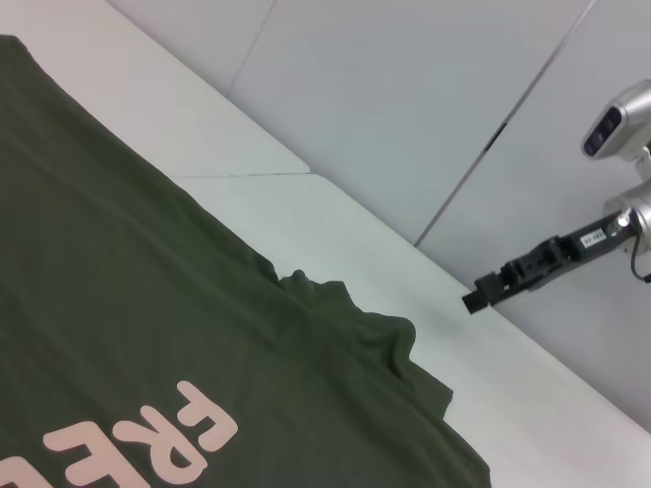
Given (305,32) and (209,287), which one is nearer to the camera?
(209,287)

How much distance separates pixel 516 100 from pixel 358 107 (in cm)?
21.5

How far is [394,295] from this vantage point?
0.676m

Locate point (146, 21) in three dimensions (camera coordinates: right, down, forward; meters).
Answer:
(-0.279, -0.369, 1.017)

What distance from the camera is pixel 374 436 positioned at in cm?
43.4

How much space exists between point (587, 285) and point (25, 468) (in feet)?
2.241

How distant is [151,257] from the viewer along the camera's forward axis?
0.474 m

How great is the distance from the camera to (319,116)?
35.87 inches

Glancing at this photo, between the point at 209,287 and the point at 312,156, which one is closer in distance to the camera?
the point at 209,287

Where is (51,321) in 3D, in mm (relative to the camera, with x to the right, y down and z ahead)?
(-155, 43, 364)

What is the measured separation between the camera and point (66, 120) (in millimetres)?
589

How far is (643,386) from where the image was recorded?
76.4cm

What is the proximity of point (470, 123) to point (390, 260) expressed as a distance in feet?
0.717

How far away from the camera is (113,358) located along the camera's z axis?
367 millimetres

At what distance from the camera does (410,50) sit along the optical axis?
835 millimetres

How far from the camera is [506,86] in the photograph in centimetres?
79.0

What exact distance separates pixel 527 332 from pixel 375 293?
0.275m

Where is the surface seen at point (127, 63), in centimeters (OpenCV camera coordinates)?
(-25.6, -24.8, 83.8)

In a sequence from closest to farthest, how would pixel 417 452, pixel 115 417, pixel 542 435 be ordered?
pixel 115 417 < pixel 417 452 < pixel 542 435

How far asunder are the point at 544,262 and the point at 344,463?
10.55 inches

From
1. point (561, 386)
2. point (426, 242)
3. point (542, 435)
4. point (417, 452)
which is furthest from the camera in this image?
point (426, 242)

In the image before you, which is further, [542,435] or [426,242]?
[426,242]

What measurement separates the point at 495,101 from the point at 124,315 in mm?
578
